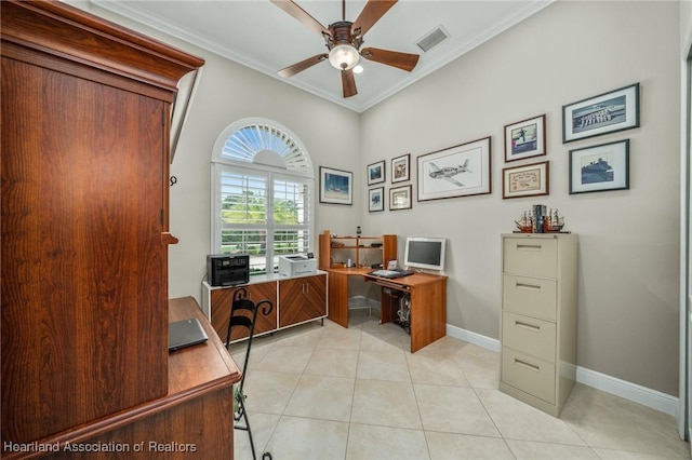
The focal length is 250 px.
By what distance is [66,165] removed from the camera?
0.61 m

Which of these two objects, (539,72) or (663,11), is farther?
(539,72)

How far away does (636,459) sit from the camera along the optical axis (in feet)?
4.62

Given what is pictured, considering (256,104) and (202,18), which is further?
(256,104)

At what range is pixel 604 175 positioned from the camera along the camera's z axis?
1.98 metres

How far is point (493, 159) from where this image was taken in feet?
8.73

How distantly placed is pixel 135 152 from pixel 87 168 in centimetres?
11

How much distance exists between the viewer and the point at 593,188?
6.66 ft

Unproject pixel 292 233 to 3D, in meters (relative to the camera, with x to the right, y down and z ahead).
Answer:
(-0.76, 0.05, 3.56)

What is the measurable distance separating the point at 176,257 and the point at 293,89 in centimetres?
269

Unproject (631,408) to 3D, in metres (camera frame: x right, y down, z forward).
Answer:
(2.06, 1.29, 1.80)

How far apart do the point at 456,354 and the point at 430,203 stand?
1.76 metres

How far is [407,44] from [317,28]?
1414 mm

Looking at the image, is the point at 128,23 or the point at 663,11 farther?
the point at 128,23

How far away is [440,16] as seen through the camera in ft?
8.25

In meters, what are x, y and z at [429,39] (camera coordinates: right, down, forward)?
(0.94, -2.14, 2.80)

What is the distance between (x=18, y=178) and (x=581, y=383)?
342cm

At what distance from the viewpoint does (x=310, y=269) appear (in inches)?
129

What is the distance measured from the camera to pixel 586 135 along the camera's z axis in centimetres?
206

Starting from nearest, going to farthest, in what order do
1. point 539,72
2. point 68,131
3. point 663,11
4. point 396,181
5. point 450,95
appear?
point 68,131 → point 663,11 → point 539,72 → point 450,95 → point 396,181

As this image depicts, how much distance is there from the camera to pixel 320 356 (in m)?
2.53

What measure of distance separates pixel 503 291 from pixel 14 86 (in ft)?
8.64

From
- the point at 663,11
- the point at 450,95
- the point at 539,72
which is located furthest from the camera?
the point at 450,95
